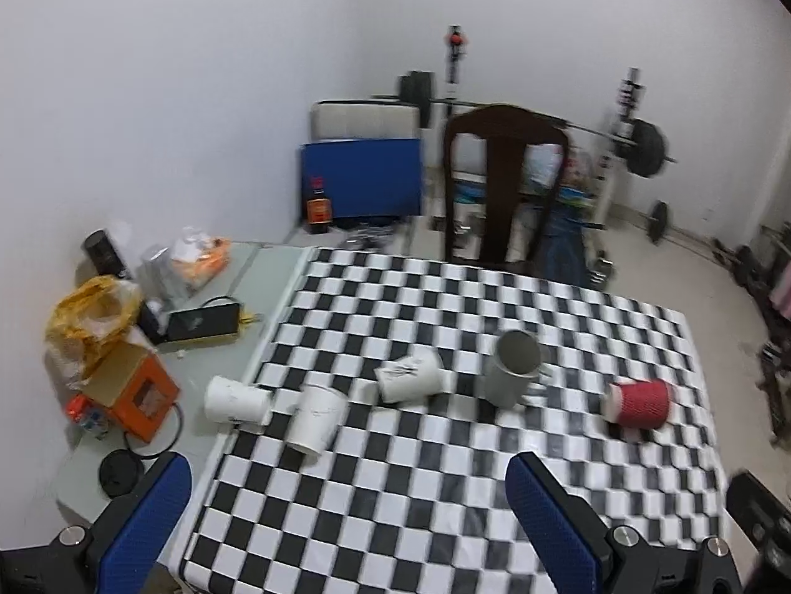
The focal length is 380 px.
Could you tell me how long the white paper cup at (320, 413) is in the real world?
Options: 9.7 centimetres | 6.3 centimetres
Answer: 9.7 centimetres
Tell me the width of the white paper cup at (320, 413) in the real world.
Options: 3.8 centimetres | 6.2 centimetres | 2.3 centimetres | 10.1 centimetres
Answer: 6.2 centimetres
